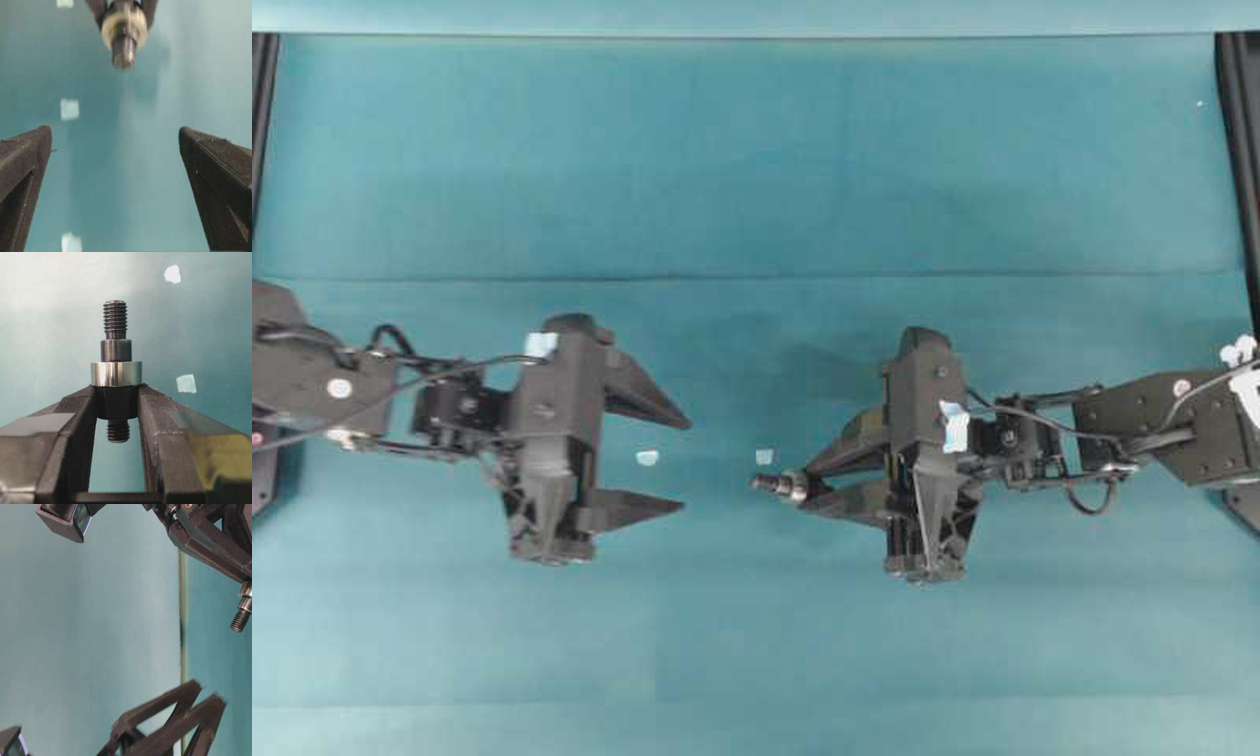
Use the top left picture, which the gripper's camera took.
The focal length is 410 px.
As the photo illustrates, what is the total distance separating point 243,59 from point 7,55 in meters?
0.174

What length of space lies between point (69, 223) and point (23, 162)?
14.5cm

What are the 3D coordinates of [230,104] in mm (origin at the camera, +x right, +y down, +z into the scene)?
(75, -16, 289)

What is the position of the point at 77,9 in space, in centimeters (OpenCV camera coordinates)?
(-3.7, -8.9, 30.9)

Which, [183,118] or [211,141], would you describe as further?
[183,118]

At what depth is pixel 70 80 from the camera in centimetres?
29.0

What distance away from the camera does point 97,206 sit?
26.0 centimetres

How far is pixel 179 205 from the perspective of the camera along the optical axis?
0.859ft

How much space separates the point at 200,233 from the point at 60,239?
0.287 feet

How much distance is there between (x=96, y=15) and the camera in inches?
9.01

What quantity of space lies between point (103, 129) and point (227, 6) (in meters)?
0.142

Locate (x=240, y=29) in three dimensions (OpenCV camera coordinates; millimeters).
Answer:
(89, -74, 311)

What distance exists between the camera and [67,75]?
0.956 feet

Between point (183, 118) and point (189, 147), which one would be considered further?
point (183, 118)

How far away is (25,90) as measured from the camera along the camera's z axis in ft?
0.939

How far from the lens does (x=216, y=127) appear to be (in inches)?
11.14

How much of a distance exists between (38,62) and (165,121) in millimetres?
102

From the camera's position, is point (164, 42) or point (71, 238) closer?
point (71, 238)

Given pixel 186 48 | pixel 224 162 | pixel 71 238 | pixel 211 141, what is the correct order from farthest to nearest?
pixel 186 48
pixel 71 238
pixel 211 141
pixel 224 162

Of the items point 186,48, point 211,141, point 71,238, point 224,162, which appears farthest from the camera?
point 186,48

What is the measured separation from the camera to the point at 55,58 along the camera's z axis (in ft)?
0.969

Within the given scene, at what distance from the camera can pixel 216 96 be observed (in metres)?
0.291
